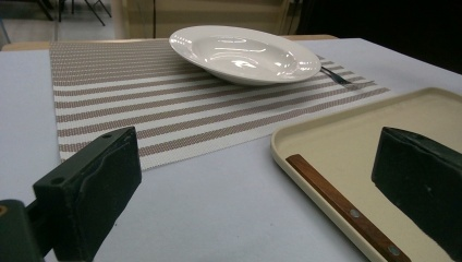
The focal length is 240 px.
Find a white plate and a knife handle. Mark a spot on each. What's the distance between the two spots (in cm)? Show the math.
White plate: pixel (251, 57), depth ≈ 38.9 cm
Knife handle: pixel (356, 219), depth ≈ 15.3 cm
Offset across the image ≈ 18.6 cm
Depth offset = 38.9 - 15.3 = 23.6 cm
Distance = √(offset across the image² + depth offset²) = √(18.6² + 23.6²) = 30.0 cm
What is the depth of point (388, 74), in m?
0.450
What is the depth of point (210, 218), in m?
0.154
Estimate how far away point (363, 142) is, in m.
0.245
